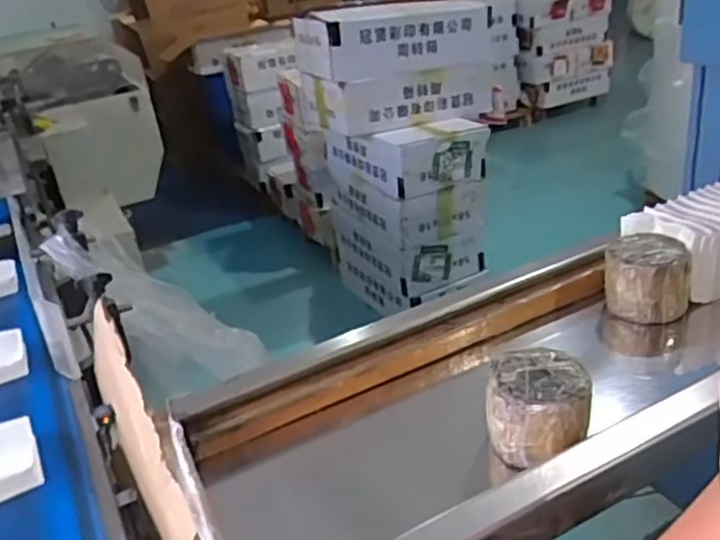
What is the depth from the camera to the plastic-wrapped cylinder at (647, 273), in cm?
79.6
